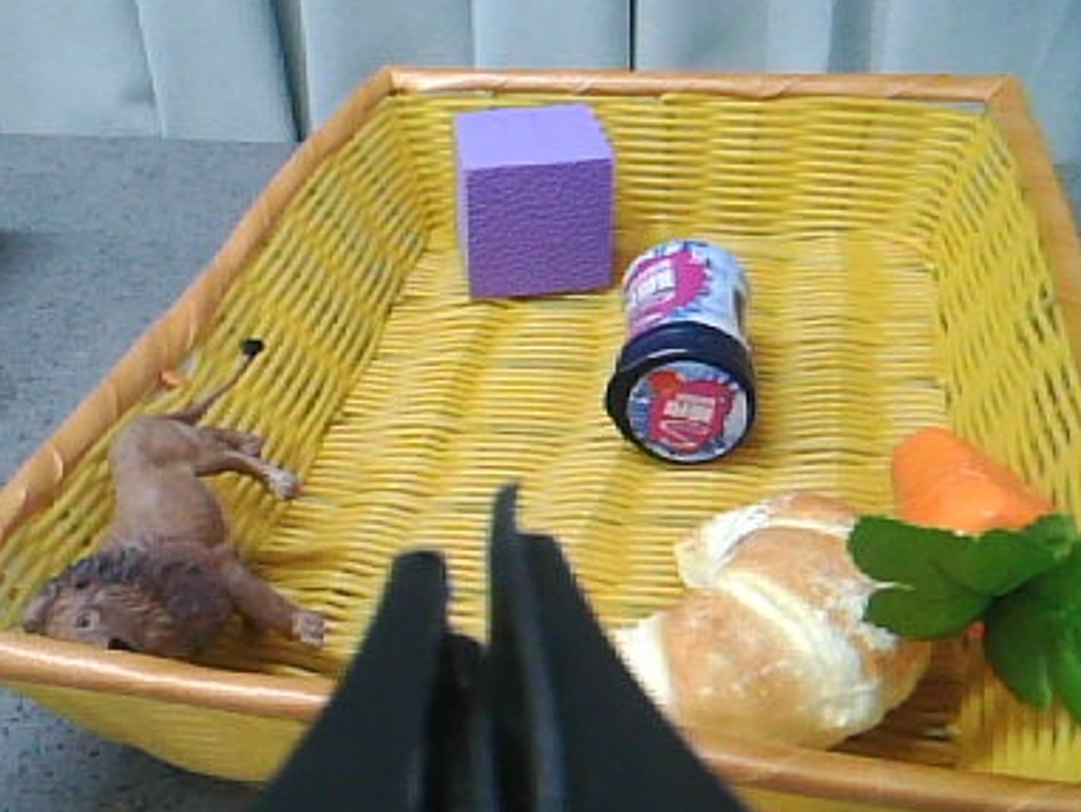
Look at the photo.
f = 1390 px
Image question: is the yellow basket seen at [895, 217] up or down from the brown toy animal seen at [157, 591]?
up

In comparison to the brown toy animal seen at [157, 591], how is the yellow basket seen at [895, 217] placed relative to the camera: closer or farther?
farther

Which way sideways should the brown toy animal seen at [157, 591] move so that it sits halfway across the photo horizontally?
right

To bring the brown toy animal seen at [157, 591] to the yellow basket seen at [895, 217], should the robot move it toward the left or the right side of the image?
right

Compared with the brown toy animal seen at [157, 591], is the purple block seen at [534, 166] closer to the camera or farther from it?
farther

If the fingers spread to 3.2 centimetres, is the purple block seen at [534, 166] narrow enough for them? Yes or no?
no

